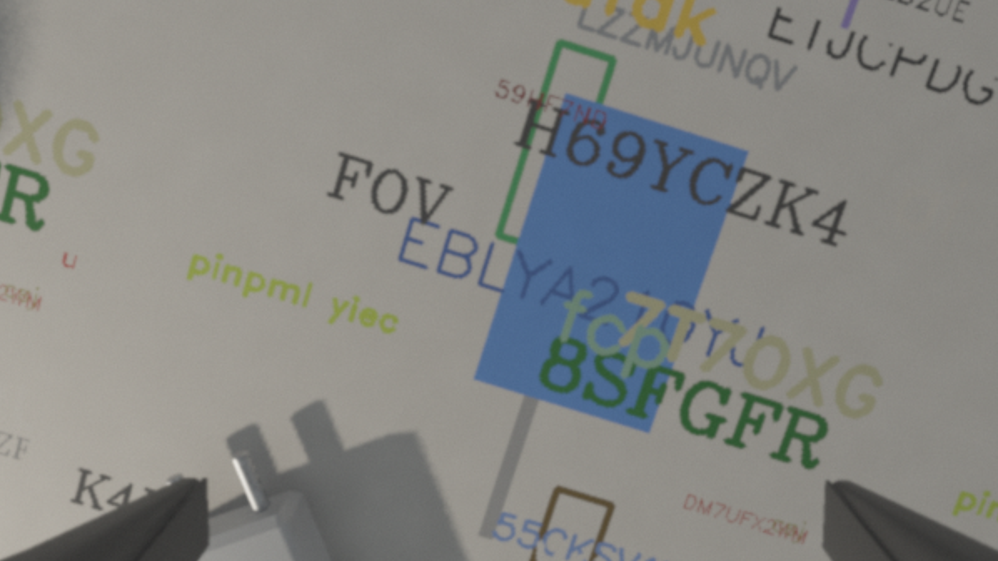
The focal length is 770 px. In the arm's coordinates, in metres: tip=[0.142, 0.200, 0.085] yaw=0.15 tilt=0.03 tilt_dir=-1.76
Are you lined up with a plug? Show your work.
Plug: at (262, 533)
Going straight down, the gripper lands at: (519, 357)
Error right in the picture ≈ -0.066 m
Error up in the picture ≈ -0.041 m
Picture right, in the arm's axes = (cos(yaw), sin(yaw)) = (cos(0.15), sin(0.15)) = (0.989, 0.149)
Picture up, in the arm's axes = (-sin(yaw), cos(yaw)) = (-0.149, 0.989)
Move = error right · picture right + error up · picture up = -0.066 · (0.989, 0.149) + (-0.041) · (-0.149, 0.989) = (-0.059, -0.050) m
Target = tip + move = (0.142, 0.200) + (-0.059, -0.050) = (0.083, 0.150) m
Length of the move = √((-0.059)² + (-0.050)²) = 0.077 m
Lined up (within 0.02 m)? 0.077 ≥ 0.02, so no
